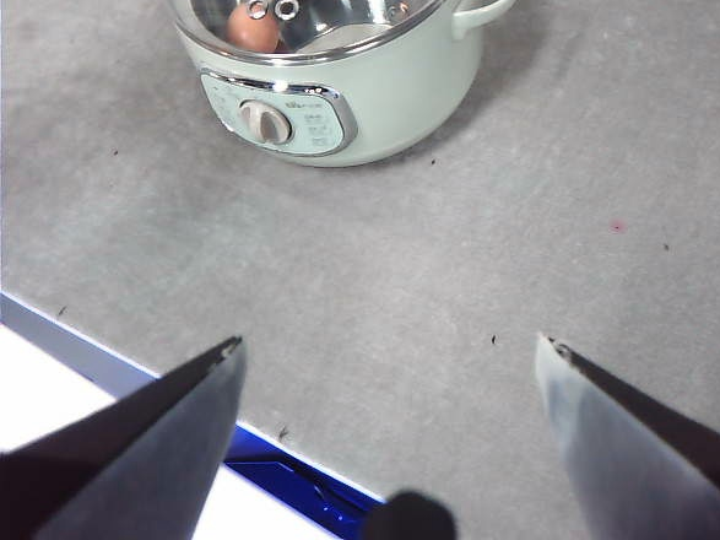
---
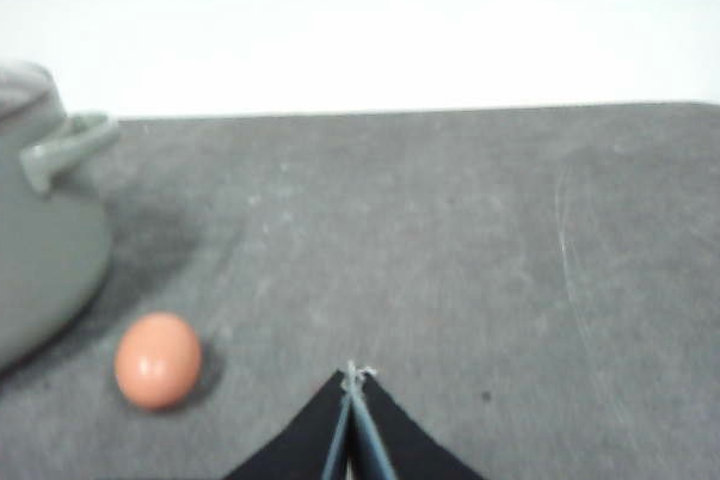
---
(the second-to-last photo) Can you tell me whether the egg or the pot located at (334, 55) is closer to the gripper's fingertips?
the pot

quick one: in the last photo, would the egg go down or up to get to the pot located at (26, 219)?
up

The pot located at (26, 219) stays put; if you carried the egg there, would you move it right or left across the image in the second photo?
left

